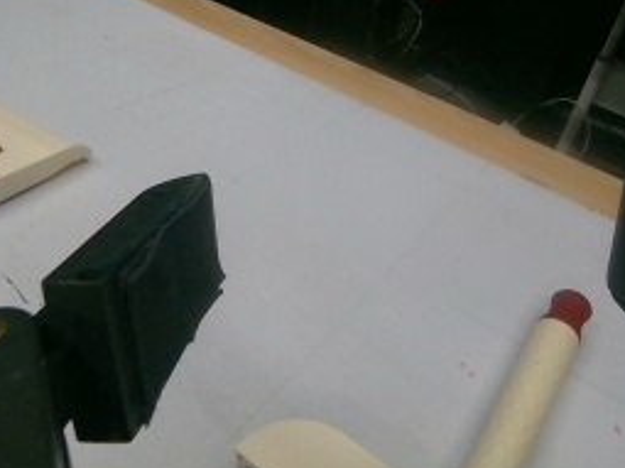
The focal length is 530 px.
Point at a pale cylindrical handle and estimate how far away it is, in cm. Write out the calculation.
Position in the image: (503, 447)
Edge pixels: (509, 382), (551, 402)
Span in the image = sqrt((551 - 509)^2 + (402 - 382)^2) = 47 px
True span ≈ 1.9 cm
Distance = focal length * true span / span in the image = 530 * 1.9 / 47 = 21.4 cm
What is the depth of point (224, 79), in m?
0.45
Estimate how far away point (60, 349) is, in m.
0.07
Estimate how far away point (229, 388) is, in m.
0.23
